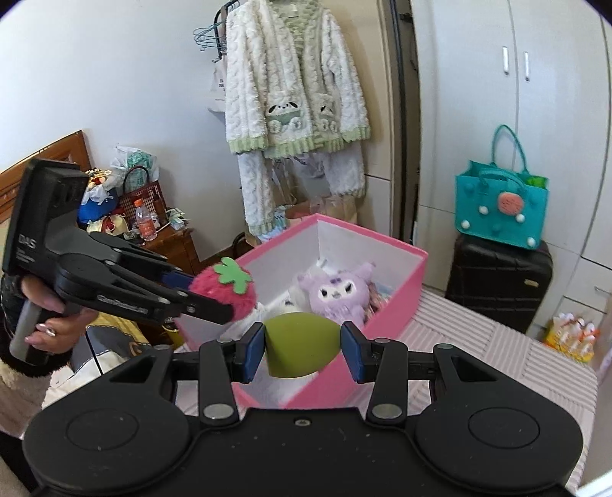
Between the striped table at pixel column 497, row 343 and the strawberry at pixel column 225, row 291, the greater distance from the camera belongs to the striped table.
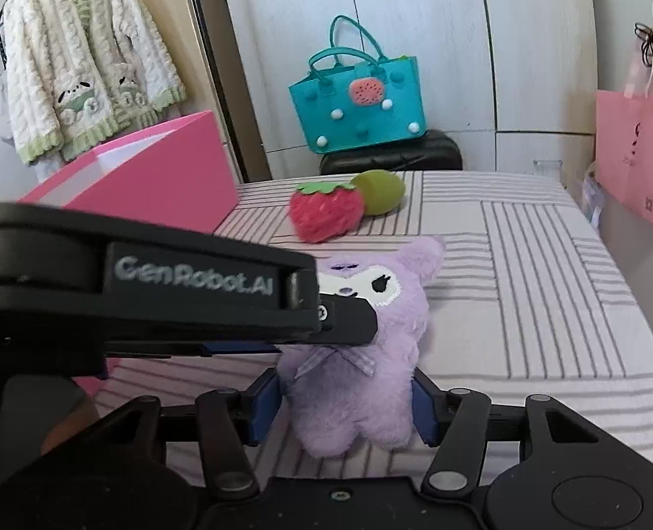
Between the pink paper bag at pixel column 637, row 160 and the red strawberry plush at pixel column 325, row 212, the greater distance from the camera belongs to the pink paper bag.
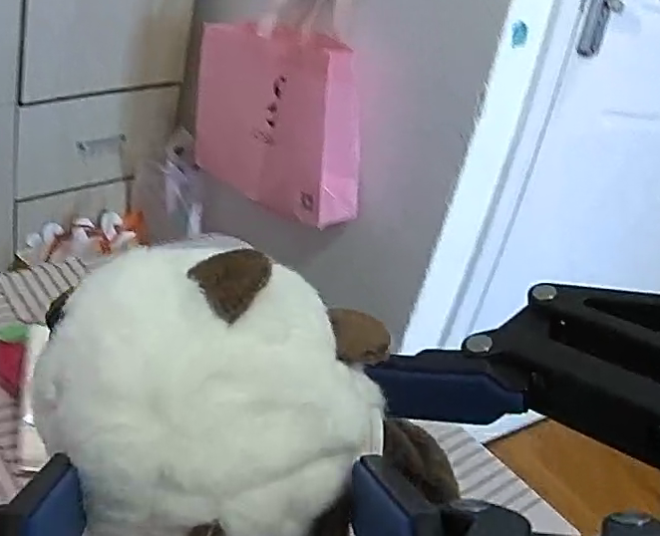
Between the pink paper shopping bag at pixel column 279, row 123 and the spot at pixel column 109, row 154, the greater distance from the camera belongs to the spot at pixel column 109, row 154.
